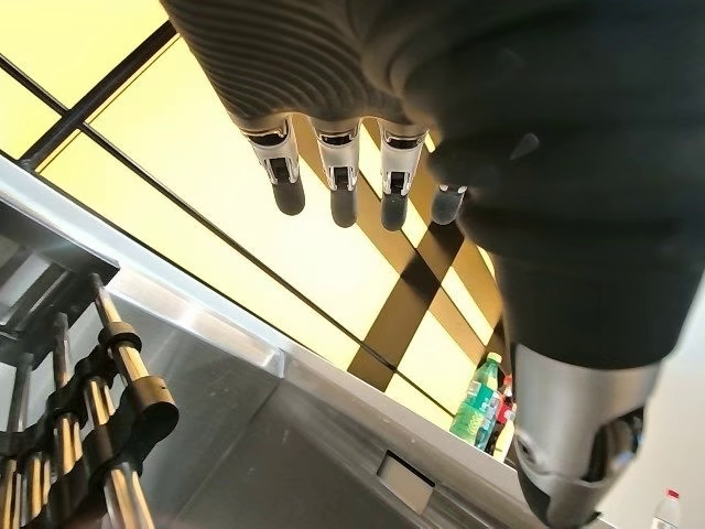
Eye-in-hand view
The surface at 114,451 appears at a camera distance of one hundred eighteen millimetres.
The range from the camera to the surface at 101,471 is one hundred fifteen millimetres.
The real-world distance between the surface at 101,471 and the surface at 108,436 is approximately twelve millimetres.
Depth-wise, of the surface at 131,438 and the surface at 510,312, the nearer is the surface at 510,312.
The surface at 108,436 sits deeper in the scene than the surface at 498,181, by sixty-four millimetres.
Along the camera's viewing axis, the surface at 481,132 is fifty-six millimetres out.
